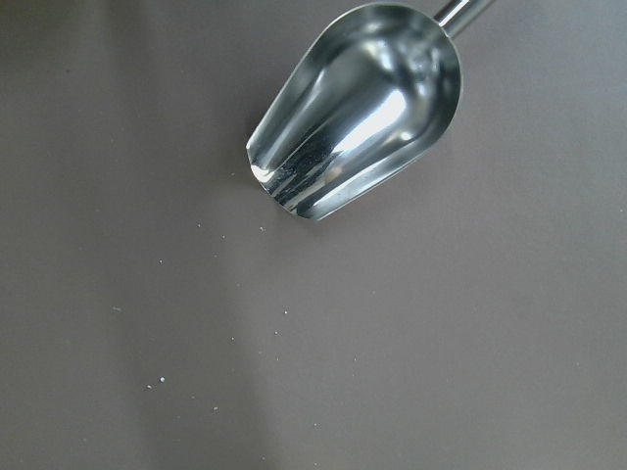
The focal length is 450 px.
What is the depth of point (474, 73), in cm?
31.0
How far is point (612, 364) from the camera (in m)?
0.330
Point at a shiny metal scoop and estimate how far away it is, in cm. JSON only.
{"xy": [368, 98], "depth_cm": 28.7}
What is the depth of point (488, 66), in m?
0.310
